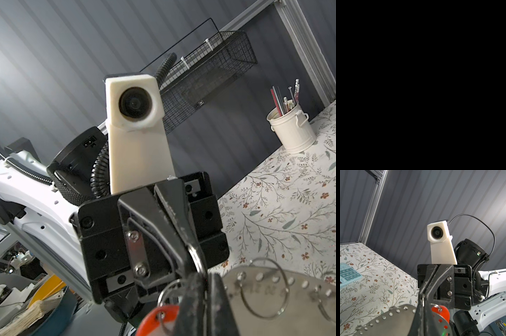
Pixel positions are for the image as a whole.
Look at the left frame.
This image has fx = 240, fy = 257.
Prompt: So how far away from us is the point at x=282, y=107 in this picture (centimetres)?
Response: 63.5 cm

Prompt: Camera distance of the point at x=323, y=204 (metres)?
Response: 0.437 m

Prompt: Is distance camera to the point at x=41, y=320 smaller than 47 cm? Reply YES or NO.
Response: NO

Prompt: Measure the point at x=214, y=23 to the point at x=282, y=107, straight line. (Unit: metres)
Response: 0.316 m

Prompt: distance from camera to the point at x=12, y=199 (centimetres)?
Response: 41.2 cm

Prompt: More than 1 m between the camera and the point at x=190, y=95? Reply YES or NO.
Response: NO

